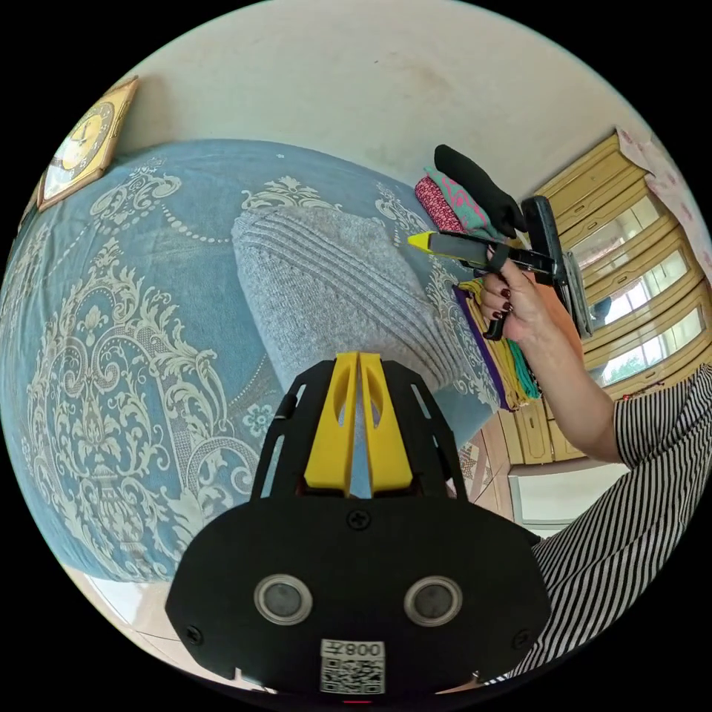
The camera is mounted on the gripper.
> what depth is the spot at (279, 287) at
Roughly 244 millimeters
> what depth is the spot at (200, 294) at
Roughly 247 millimeters
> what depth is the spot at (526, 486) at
Roughly 1364 millimeters
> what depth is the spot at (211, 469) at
Roughly 189 millimeters
